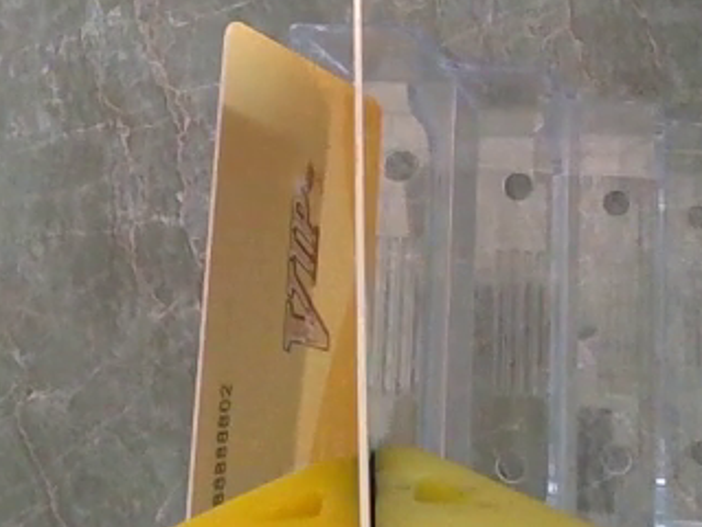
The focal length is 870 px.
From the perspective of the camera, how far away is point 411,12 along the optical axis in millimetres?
249

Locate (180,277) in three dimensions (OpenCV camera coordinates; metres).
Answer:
(-0.049, 0.004, 0.254)

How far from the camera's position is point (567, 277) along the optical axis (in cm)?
23.5

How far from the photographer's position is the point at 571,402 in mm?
232

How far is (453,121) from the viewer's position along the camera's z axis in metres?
0.244

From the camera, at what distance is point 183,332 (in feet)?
0.829

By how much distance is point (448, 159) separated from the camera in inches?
9.57

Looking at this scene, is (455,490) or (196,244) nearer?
(455,490)

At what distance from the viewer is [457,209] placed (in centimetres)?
24.1

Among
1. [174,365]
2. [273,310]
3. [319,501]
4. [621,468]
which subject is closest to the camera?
[319,501]

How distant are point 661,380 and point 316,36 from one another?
13.7cm

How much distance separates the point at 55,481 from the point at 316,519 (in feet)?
0.653

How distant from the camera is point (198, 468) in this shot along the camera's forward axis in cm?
13.7

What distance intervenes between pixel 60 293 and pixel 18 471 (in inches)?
2.04

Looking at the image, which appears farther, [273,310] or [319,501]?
[273,310]

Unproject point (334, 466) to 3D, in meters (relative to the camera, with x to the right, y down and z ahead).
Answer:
(-0.002, 0.020, 0.089)

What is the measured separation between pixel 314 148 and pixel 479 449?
11.5cm
